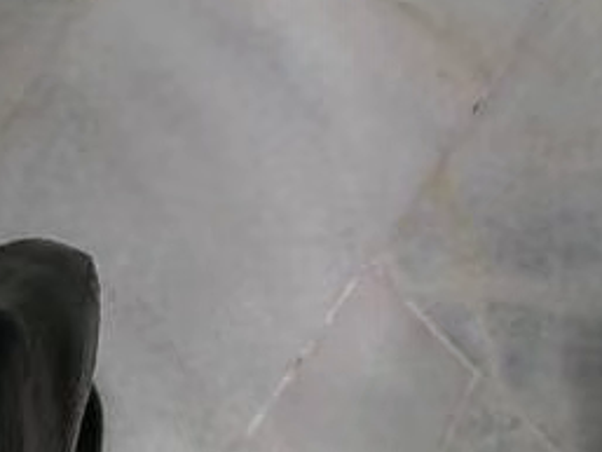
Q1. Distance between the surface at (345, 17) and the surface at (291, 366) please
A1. Going straight from the surface at (345, 17) to the surface at (291, 366) covers 244 mm.

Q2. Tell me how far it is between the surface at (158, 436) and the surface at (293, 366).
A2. As the crow flies, the surface at (158, 436) to the surface at (293, 366) is 102 mm.

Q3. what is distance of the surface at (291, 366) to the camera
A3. From the viewpoint of this photo, the surface at (291, 366) is 647 mm away.

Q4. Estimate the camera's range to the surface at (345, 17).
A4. The depth of the surface at (345, 17) is 659 mm.

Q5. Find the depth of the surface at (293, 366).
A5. Seen from the camera, the surface at (293, 366) lies at a depth of 648 mm.

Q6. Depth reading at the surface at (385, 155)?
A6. Looking through the camera, the surface at (385, 155) is about 660 mm away.

